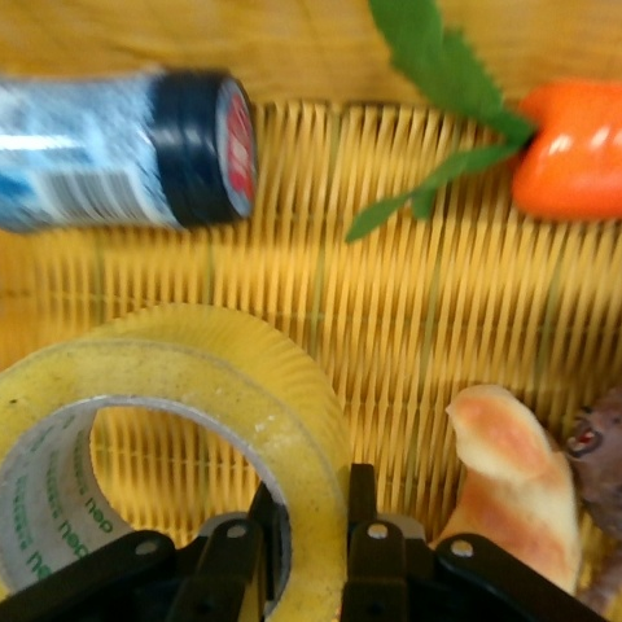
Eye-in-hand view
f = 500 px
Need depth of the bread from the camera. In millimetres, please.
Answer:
about 174 mm
